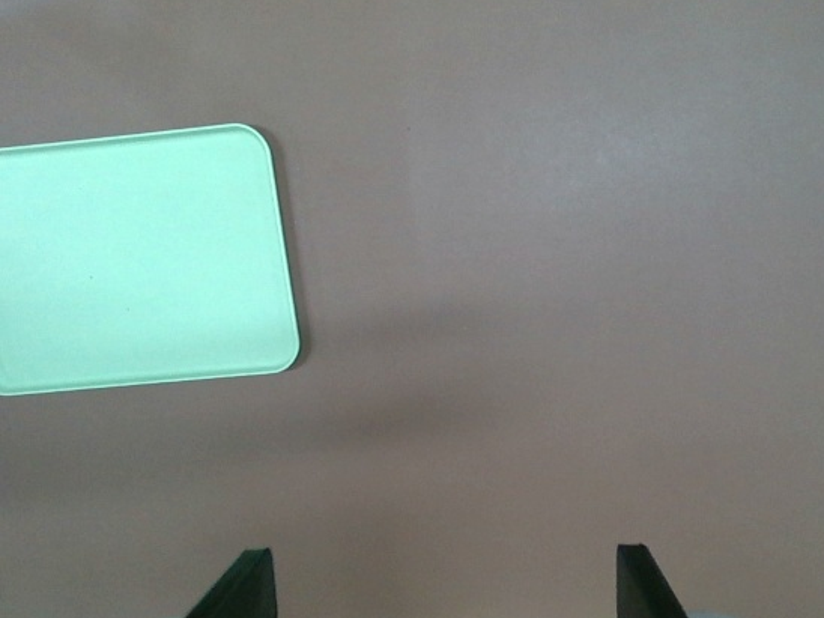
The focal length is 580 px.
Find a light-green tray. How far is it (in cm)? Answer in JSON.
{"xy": [145, 272], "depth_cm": 63.4}
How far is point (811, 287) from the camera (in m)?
0.61
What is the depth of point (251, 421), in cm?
66.7
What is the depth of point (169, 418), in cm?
67.0
